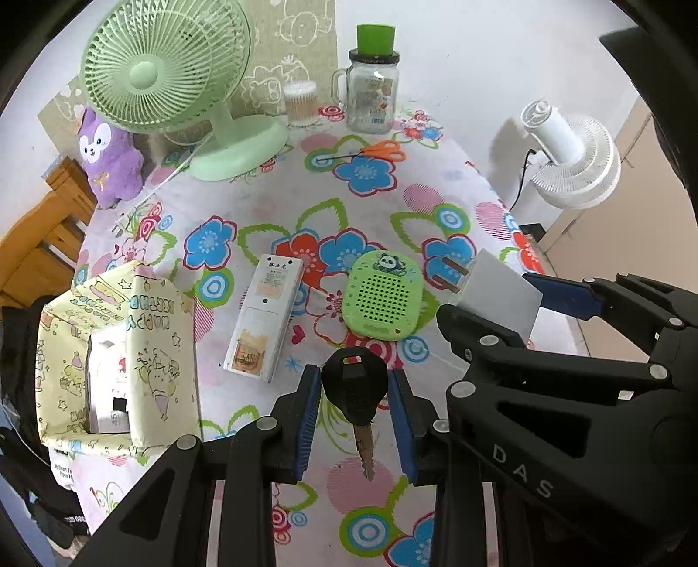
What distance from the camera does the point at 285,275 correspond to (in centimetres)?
24.9

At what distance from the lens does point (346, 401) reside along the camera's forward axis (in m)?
0.119

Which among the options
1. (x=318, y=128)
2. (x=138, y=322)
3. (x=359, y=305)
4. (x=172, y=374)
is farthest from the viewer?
(x=318, y=128)

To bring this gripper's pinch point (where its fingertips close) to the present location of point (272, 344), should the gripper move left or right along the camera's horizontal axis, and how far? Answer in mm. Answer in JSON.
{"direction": "left", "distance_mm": 69}

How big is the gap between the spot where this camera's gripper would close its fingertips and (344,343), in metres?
0.114

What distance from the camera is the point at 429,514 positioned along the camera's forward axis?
181 millimetres

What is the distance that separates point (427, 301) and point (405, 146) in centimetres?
26.3

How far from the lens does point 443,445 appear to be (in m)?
0.068

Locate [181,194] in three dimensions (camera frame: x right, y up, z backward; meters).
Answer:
(-0.265, 0.172, -0.330)

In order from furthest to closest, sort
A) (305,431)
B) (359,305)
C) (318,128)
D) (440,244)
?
1. (318,128)
2. (440,244)
3. (359,305)
4. (305,431)

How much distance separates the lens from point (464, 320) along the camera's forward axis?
113 mm

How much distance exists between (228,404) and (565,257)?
1.454m

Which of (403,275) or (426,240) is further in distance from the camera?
(426,240)

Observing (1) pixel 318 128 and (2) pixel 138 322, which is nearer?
(2) pixel 138 322

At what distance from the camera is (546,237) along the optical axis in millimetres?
1079

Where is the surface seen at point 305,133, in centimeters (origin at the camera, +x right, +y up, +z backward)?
(-7.8, 28.5, -37.6)

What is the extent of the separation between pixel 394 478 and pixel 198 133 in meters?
0.623

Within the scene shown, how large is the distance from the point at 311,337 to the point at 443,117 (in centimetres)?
60.2

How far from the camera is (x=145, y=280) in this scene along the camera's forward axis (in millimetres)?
171

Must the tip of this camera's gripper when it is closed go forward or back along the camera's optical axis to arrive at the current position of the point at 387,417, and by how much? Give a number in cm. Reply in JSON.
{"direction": "forward", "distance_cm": 8.8}

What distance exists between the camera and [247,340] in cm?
22.4

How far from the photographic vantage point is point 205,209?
1.027 ft

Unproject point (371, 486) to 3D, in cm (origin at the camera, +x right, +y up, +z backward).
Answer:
(1.7, -15.8, -19.4)

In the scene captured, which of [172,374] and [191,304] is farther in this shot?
[191,304]

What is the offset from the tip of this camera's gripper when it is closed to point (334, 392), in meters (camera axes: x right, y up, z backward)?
(-0.008, -0.007, 0.009)

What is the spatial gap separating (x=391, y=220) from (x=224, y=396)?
0.855ft

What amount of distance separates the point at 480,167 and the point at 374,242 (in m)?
0.654
